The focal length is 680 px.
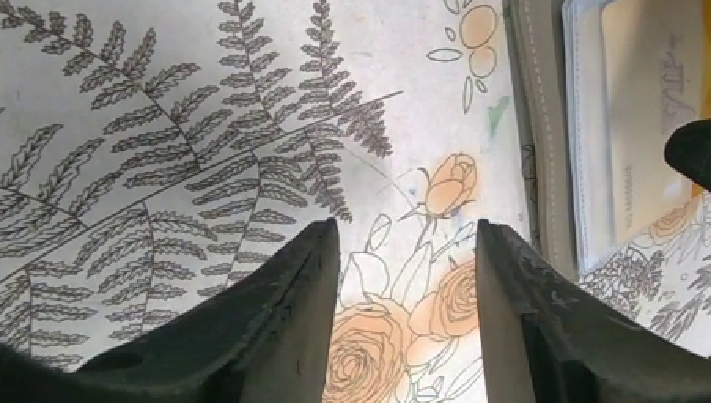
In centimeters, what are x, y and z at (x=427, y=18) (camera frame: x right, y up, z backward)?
(1.8, 4.5, -16.4)

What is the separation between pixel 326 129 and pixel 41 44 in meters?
0.06

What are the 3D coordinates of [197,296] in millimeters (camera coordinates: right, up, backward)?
(-35, -21, -158)

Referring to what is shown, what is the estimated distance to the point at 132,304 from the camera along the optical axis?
0.15 m

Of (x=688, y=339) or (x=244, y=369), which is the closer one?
(x=244, y=369)

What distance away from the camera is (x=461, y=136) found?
0.18 metres

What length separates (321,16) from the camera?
5.87 inches

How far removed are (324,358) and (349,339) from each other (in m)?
0.06

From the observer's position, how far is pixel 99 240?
0.14 meters

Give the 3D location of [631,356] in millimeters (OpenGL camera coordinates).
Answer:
(30, -17, -73)

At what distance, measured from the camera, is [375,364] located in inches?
7.72

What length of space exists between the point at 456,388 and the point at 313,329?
0.401ft

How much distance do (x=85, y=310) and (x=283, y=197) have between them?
47mm

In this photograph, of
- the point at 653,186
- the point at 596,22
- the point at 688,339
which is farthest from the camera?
the point at 688,339

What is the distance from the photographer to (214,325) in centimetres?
8.9

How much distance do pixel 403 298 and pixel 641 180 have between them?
92 millimetres

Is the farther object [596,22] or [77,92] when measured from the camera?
[596,22]

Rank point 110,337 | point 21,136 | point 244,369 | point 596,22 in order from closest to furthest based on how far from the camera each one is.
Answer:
point 244,369
point 21,136
point 110,337
point 596,22

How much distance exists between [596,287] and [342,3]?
15.2cm

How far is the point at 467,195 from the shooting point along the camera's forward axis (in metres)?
0.19

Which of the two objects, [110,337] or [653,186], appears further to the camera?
[653,186]

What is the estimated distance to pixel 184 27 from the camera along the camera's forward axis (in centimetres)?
13.5

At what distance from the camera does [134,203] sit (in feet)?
0.47
